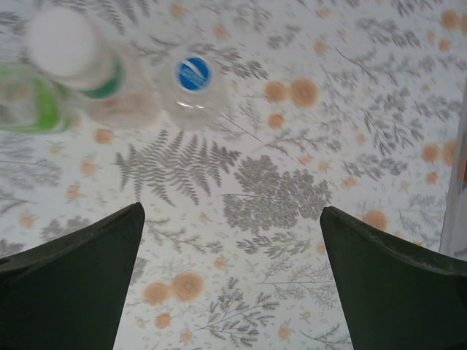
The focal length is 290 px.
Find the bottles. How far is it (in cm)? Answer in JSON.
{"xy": [193, 73], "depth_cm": 20.9}
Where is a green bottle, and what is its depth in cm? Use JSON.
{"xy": [25, 106], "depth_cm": 33.2}
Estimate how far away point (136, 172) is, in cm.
36.1
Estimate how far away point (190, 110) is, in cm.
36.8
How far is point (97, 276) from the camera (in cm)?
10.0
